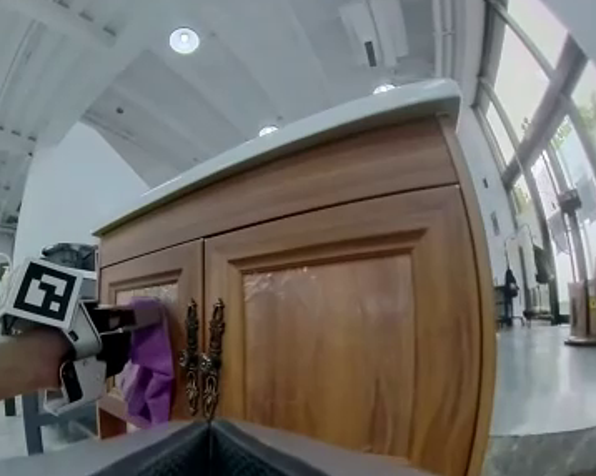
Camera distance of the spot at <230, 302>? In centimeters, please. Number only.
26.9
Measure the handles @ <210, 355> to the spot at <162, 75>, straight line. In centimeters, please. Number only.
686.6
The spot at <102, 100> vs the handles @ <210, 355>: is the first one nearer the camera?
No.
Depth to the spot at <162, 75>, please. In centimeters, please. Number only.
504.8
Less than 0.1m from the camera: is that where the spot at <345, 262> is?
No.
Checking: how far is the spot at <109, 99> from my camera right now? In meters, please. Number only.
4.911
